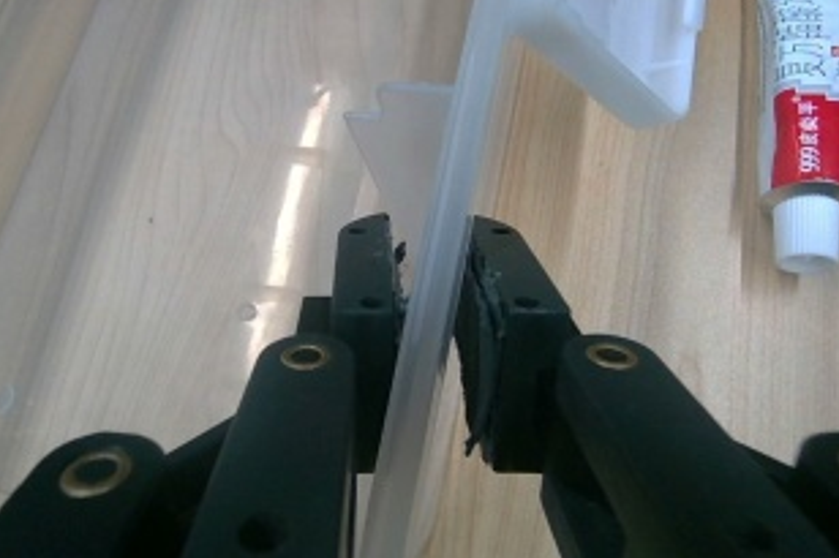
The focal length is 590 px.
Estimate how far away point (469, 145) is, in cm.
8.7
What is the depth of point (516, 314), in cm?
7.8
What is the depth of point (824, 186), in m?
0.148
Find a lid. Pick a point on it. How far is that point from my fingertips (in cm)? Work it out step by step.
Where the fingertips would meet: at (435, 308), depth: about 11.2 cm
Lid: at (807, 213), depth: about 14.8 cm
Ahead = object depth - fingertip depth = 14.8 - 11.2 = 3.6 cm
Right of the fingertips: about 9.8 cm
Down from the fingertips: about -2.2 cm
Distance = sqrt(ahead^2 + right^2 + down^2) = sqrt(3.6^2 + 9.8^2 + (-2.2)^2) = 10.7 cm
